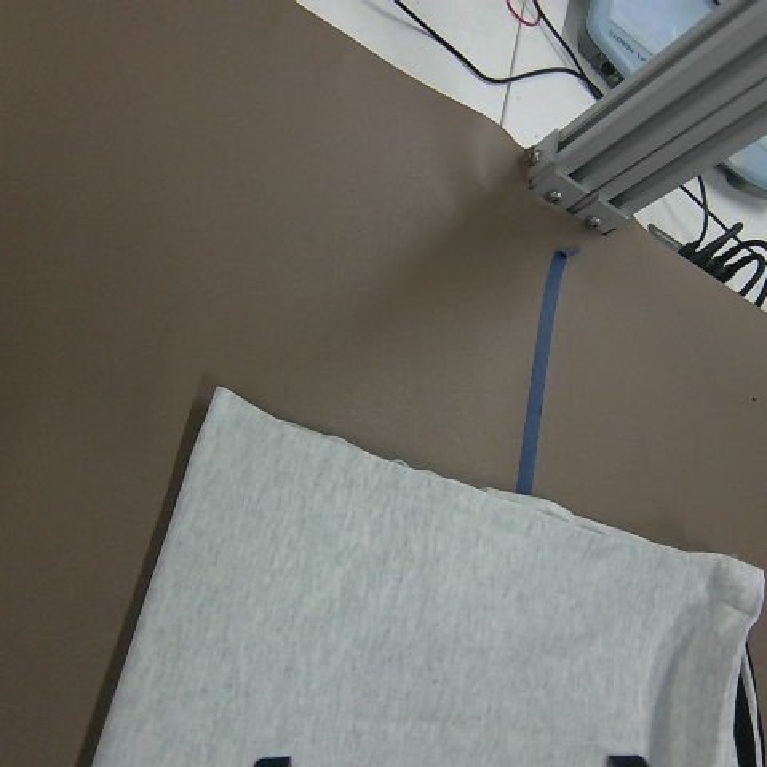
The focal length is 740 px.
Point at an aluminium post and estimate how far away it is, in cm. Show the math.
Position in the image: (684, 96)
Edge pixels: (683, 35), (749, 145)
Apparent size = sqrt((749 - 683)**2 + (145 - 35)**2) = 128 px
Actual size ~ 6.4 cm
Depth = focal length * actual size / apparent size = 740 * 6.4 / 128 = 37.0 cm
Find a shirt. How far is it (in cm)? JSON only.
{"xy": [413, 625], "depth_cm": 33.2}
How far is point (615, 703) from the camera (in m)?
0.38
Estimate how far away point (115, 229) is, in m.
0.31
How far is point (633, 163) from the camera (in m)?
0.41
